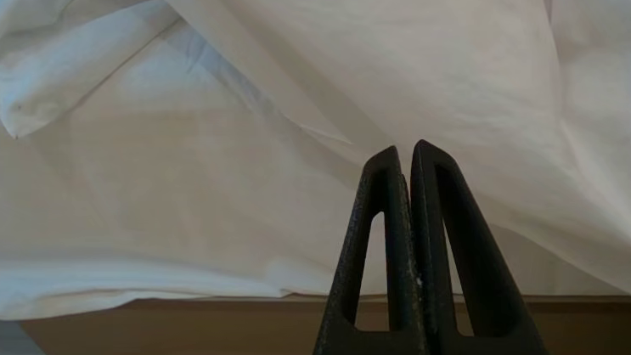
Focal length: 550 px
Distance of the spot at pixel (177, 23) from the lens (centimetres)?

It's 45.0 cm away.

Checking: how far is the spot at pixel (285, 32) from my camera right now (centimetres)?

30.9 cm from the camera.

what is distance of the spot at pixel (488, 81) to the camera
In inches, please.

That's 11.1 in.

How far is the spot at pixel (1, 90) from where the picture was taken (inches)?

About 17.6 in.

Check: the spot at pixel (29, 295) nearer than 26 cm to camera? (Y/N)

N

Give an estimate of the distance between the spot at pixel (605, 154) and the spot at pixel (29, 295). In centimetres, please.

About 59.2 cm, straight-line.

